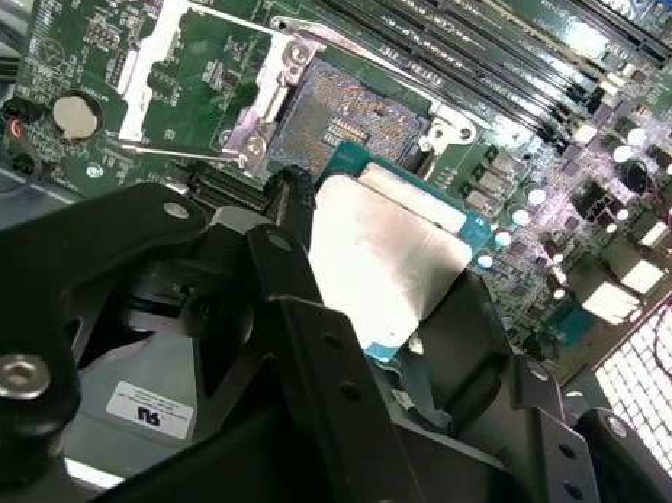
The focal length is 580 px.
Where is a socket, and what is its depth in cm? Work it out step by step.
Pixel: (347, 112)
Endpoints: (286, 108), (408, 166)
Span in pixels = √((408 − 286)² + (166 − 108)²) = 135 px
Physical span ≈ 6.2 cm
Distance = focal length × physical span / span in pixels = 580 × 6.2 / 135 = 26.6 cm
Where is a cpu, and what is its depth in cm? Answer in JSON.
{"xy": [375, 263], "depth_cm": 15.2}
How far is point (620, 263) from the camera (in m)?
0.277
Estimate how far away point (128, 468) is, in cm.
18.8
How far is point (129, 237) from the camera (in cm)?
9.4
